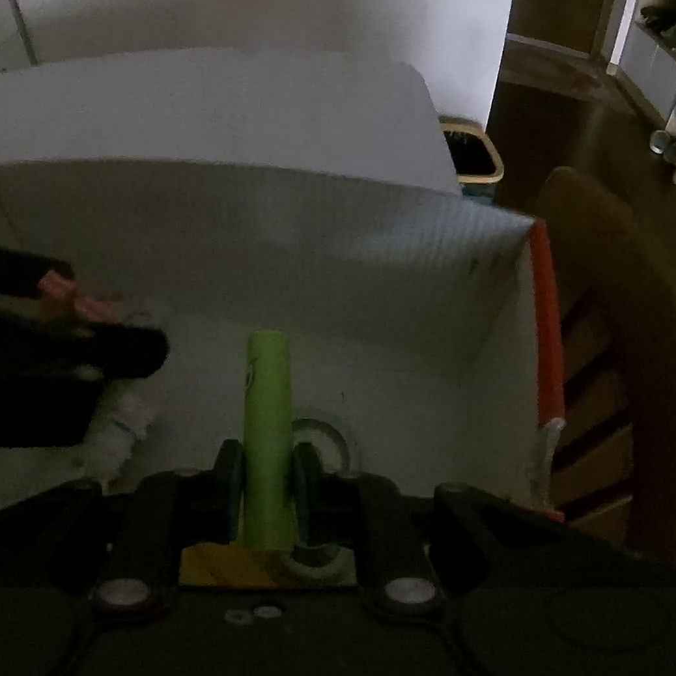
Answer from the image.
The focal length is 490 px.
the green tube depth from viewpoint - 13.0 cm
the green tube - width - 1.5 cm
